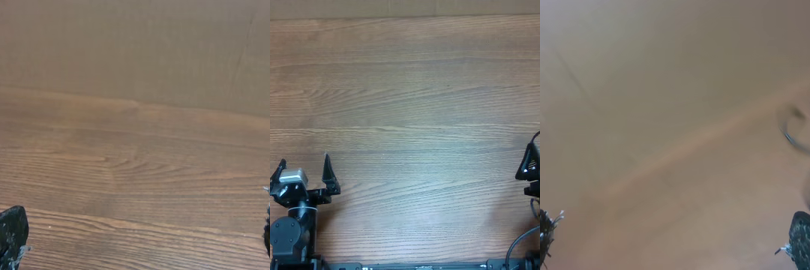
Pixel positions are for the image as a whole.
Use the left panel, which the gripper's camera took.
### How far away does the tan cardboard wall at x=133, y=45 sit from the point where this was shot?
Roughly 56.3 cm from the viewpoint.

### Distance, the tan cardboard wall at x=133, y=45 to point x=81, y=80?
Somewhere around 15.9 cm.

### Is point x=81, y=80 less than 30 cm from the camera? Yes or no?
no

